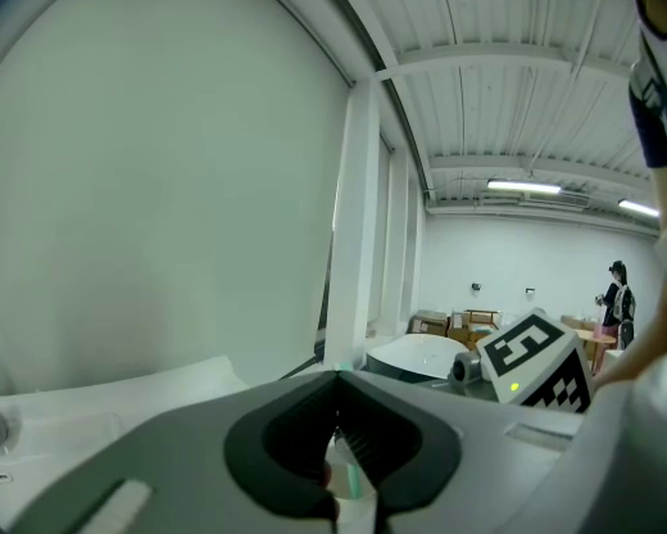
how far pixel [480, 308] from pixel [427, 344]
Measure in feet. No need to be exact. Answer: 10
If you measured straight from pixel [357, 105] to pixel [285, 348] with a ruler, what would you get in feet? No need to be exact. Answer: 6
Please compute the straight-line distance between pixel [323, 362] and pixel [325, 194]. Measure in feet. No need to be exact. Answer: 4
